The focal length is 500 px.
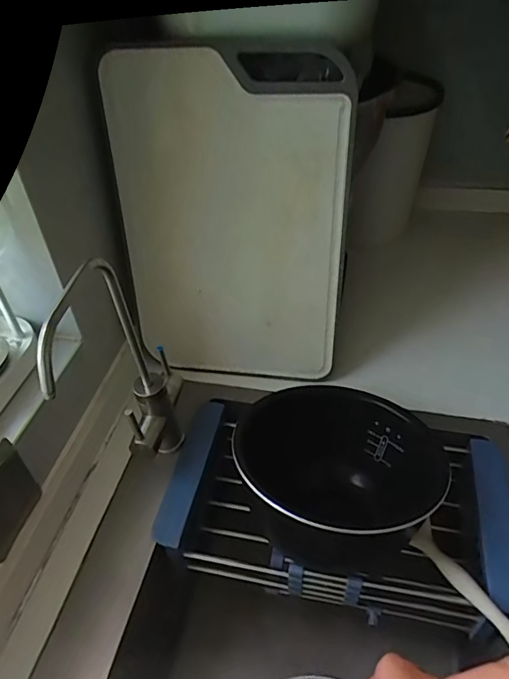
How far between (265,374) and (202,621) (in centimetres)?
34.0

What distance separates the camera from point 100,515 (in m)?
0.56

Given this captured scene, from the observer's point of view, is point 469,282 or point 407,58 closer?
point 407,58

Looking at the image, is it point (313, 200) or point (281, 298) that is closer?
point (313, 200)

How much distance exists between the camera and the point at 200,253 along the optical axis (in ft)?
1.93

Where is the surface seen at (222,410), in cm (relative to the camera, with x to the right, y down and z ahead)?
(-4.1, 9.2, 64.2)

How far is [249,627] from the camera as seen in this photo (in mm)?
663

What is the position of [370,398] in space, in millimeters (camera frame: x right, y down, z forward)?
(139, 70, 597)

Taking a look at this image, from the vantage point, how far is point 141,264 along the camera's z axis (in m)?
0.61

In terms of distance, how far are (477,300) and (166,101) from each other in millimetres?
845

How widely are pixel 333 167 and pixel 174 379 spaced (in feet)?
0.97

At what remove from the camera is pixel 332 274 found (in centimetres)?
57.3

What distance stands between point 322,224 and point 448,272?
647mm

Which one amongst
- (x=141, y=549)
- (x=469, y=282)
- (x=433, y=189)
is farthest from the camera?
(x=469, y=282)

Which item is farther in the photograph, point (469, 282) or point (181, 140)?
point (469, 282)

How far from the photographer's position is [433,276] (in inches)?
43.19

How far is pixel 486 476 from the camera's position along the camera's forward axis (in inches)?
21.73

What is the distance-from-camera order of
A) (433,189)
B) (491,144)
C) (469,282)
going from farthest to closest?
(469,282), (433,189), (491,144)

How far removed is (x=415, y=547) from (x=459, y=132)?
0.61 metres

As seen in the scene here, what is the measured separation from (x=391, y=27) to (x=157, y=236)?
14.34 inches

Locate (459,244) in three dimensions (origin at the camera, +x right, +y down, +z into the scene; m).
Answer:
(0.421, -0.194, 1.023)

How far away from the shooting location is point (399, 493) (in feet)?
1.86

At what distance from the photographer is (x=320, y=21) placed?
45.4 centimetres
